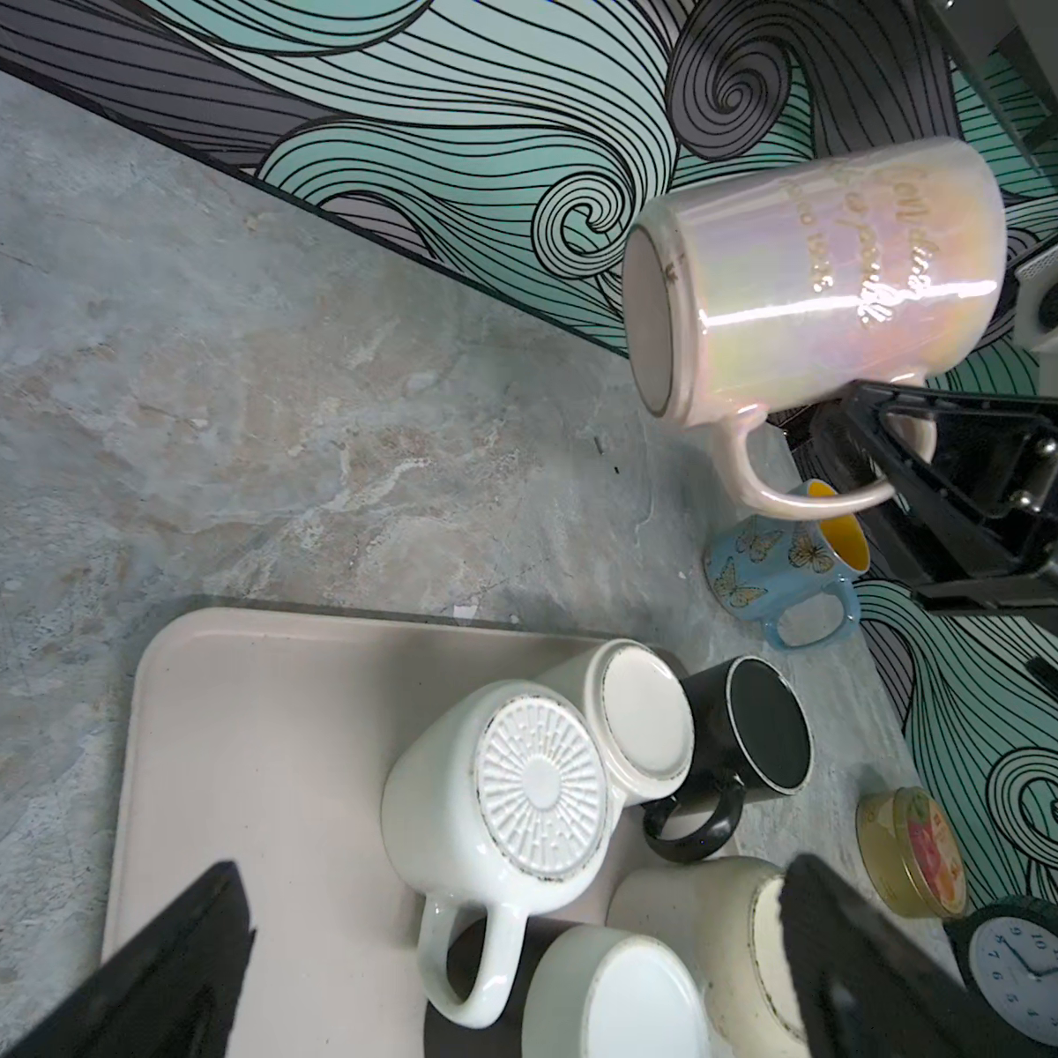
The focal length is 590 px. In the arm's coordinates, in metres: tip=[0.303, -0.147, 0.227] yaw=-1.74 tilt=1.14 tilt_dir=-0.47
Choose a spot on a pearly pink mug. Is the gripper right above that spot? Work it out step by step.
Pearly pink mug: pixel (814, 285)
Where the gripper would land: (219, 940)
Error right in the picture: about 0.106 m
Error up in the picture: about 0.180 m
Picture right, in the arm's axes = (cos(yaw), sin(yaw)) = (cos(-1.74), sin(-1.74)) = (-0.168, -0.986)
Picture up, in the arm's axes = (-sin(yaw), cos(yaw)) = (0.986, -0.168)
Move = error right * picture right + error up * picture up = 0.106 * (-0.168, -0.986) + 0.180 * (0.986, -0.168) = (0.160, -0.135) m
Target = tip + move = (0.303, -0.147) + (0.160, -0.135) = (0.463, -0.282) m
Distance to move = sqrt(0.160^2 + (-0.135)^2) = 0.209 m
Lined up (within 0.02 m)? 0.209 >= 0.02, so no
